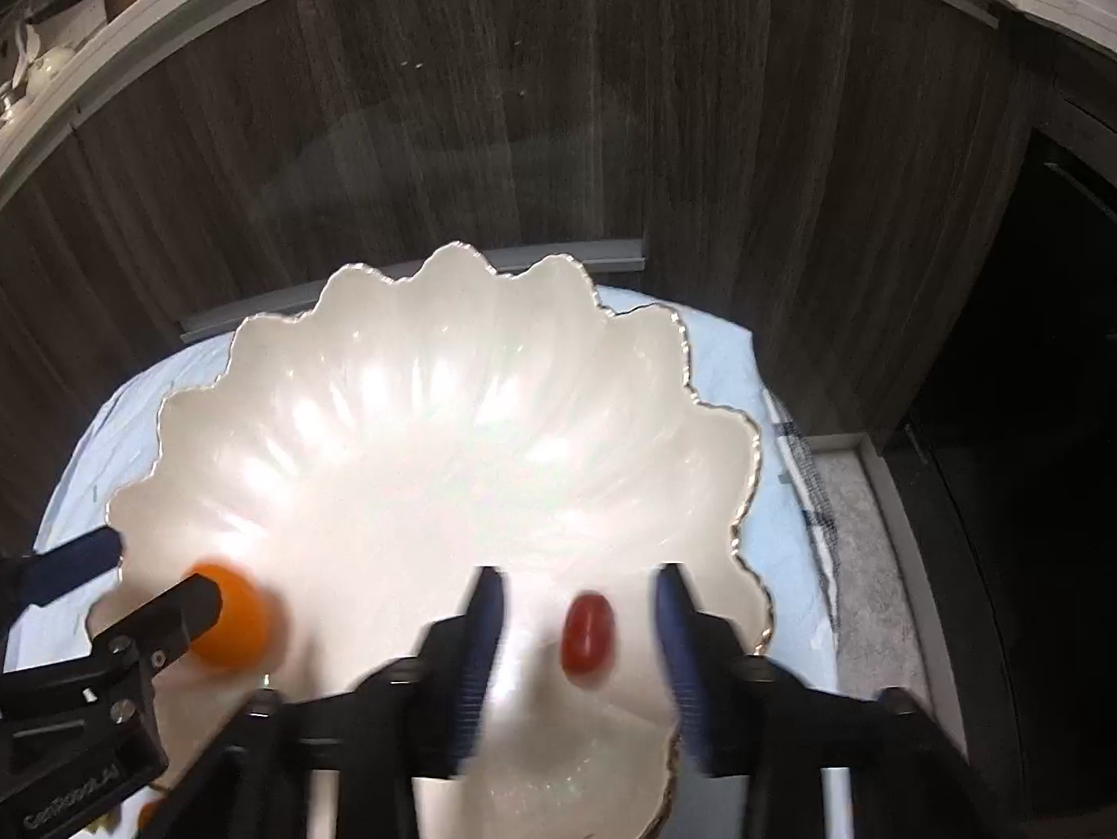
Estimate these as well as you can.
Which way the small dark red oval fruit at x=591, y=617 moves to reach the bowl at x=402, y=436, left or right in the image: left.
Considering only the image's vertical axis, the way the small dark red oval fruit at x=591, y=617 lies from the bowl at x=402, y=436 is down.
Compared with the small dark red oval fruit at x=591, y=617, the bowl at x=402, y=436 is, in distance from the camera, farther.
